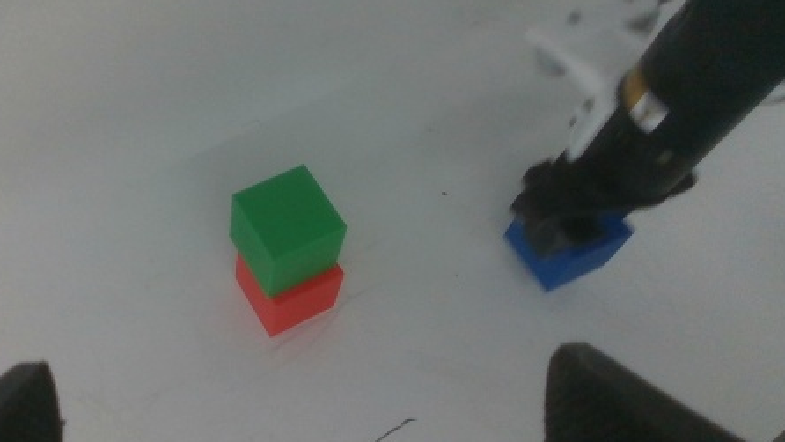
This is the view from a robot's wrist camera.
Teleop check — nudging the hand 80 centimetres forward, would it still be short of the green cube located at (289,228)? No.
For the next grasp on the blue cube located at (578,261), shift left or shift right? Hmm, right.
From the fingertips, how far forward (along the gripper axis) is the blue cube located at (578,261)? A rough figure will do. 36 centimetres forward.
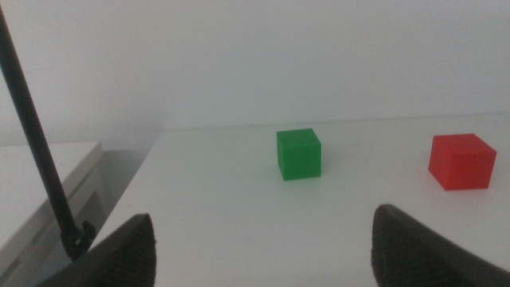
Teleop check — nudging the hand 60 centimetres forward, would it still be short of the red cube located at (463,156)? No.
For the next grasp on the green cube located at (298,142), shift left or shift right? Hmm, right.
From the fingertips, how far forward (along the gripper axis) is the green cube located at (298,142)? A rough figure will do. 34 centimetres forward.
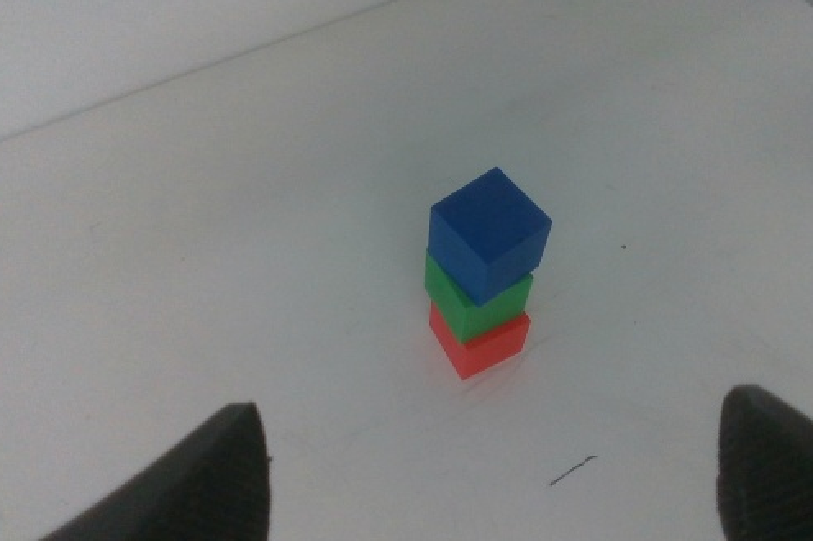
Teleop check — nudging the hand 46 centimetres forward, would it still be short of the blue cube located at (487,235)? No.
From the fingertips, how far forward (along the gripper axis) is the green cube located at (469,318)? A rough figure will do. 30 centimetres forward.
